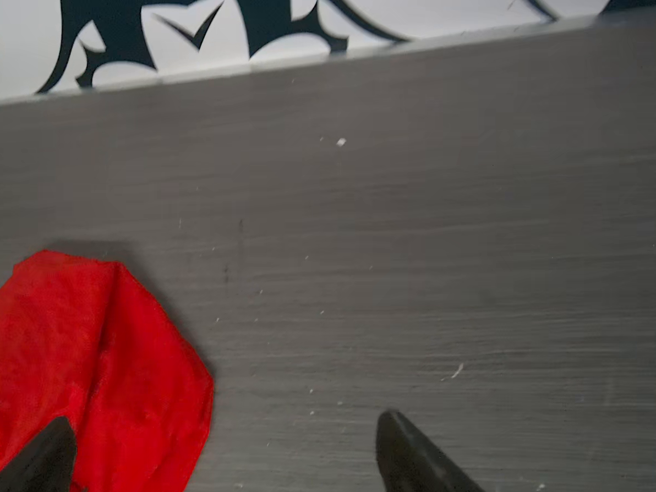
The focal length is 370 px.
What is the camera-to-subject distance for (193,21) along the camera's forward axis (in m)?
0.392

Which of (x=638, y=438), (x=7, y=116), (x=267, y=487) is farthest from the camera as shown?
(x=7, y=116)

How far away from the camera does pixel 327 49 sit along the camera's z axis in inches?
17.95

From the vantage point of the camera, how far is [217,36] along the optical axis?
16.23 inches

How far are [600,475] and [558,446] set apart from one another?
0.91 inches

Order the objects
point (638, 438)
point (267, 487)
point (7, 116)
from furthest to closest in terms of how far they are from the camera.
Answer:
point (7, 116) → point (638, 438) → point (267, 487)

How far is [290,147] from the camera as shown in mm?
382

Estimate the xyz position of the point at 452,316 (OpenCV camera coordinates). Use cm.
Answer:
(8.9, 4.9, 32.8)

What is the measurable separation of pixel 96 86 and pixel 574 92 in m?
0.543

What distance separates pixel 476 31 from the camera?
0.466 meters

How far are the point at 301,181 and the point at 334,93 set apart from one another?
0.111 meters

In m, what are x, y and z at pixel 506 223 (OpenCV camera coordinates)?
(0.141, -0.020, 0.360)

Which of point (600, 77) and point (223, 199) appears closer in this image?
point (223, 199)

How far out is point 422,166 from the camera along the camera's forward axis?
37.8 centimetres

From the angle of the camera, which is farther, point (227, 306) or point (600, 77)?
point (600, 77)

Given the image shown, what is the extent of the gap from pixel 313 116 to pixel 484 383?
26.6 centimetres

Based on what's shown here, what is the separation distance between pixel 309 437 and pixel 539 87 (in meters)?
0.371

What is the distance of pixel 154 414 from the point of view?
258 mm

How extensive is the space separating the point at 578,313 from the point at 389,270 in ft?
0.428

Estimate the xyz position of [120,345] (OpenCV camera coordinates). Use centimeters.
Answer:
(-16.4, 7.5, 26.9)

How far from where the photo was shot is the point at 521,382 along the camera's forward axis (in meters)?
0.314

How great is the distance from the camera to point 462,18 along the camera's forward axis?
0.453 m

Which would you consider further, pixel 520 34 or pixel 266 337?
pixel 520 34
